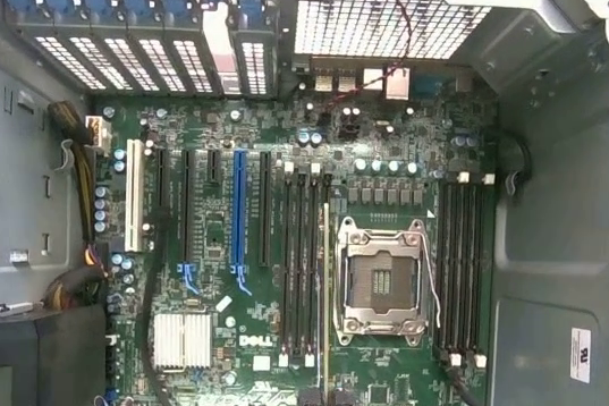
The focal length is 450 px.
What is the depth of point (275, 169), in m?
0.356
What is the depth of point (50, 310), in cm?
28.1
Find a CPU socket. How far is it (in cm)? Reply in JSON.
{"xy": [379, 286], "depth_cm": 35.9}
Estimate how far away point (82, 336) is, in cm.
29.6
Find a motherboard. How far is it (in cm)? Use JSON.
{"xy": [362, 189], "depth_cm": 35.5}
